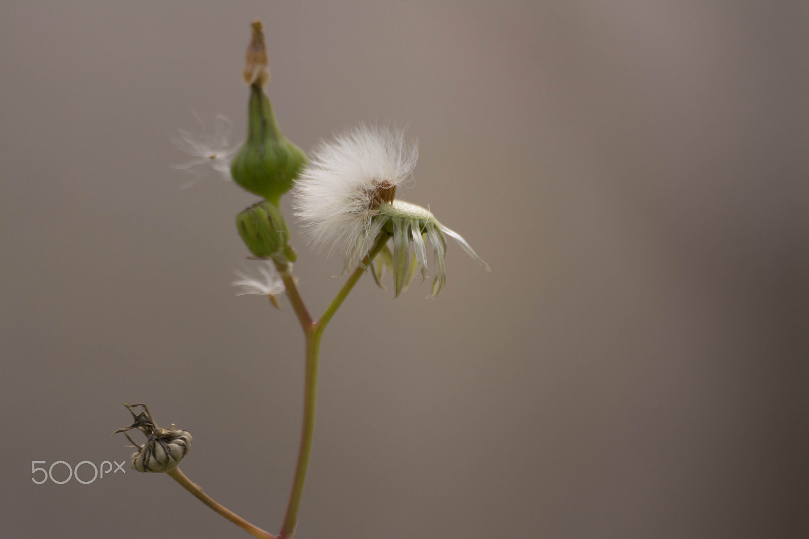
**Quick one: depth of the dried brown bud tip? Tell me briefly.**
That's 7 centimetres.

